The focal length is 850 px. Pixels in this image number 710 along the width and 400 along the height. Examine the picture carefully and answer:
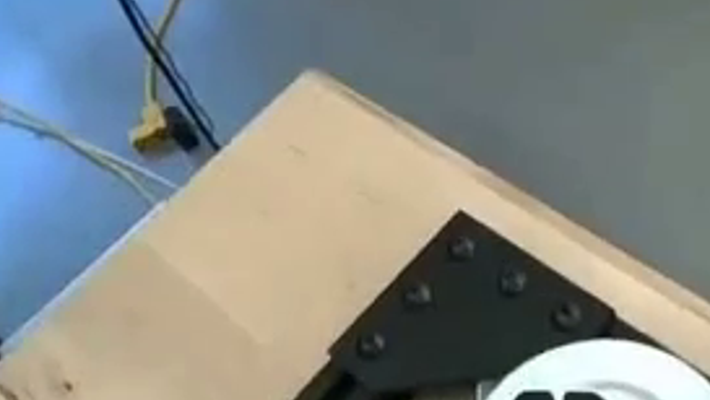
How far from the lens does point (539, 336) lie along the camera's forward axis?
23.1cm

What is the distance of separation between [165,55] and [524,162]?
82.9 cm

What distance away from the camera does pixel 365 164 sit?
311 millimetres

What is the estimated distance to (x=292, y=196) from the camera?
31.4cm

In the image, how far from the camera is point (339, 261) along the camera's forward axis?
29.0 cm

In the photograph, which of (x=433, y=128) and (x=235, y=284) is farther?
(x=433, y=128)

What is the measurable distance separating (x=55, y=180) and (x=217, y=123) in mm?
318

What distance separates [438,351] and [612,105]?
1250mm

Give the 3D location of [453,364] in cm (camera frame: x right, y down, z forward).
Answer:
(2.8, 4.7, 23.4)

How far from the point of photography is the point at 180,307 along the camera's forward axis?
302 millimetres

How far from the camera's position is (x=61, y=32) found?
1970 millimetres

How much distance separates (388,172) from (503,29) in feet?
4.42

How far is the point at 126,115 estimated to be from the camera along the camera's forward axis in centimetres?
174.2

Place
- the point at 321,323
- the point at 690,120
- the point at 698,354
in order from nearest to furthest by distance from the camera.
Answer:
the point at 698,354 < the point at 321,323 < the point at 690,120

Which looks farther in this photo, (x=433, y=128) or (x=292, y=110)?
(x=433, y=128)

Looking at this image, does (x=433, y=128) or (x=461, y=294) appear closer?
(x=461, y=294)

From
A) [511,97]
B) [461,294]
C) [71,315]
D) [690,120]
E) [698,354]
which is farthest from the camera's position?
[511,97]

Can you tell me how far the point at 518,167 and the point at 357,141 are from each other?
3.626ft

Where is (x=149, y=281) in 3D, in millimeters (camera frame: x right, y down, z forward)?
(-72, 30, 313)

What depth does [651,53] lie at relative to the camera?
1.44 meters

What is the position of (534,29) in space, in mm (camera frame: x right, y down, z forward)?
(335, -313, 1564)

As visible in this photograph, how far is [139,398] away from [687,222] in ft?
3.60

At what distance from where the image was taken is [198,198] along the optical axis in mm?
329
